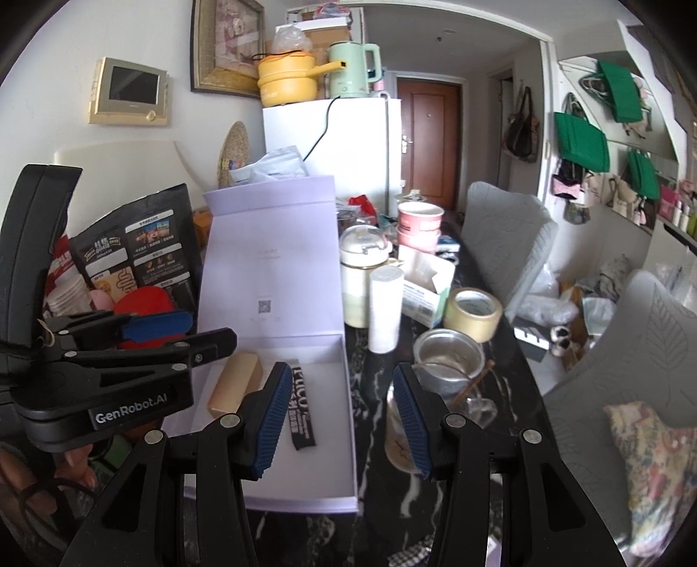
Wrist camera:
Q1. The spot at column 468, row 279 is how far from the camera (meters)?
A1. 0.594 meters

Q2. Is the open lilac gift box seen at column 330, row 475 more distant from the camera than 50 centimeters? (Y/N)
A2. N

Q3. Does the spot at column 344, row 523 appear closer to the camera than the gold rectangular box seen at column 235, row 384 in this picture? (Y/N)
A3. Y

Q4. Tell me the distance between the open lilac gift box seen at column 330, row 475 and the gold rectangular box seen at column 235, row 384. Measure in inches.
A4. 6.5 inches

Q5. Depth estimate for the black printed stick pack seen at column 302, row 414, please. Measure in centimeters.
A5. 29.9 centimeters

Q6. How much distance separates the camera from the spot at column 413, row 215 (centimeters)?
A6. 44.0 centimeters

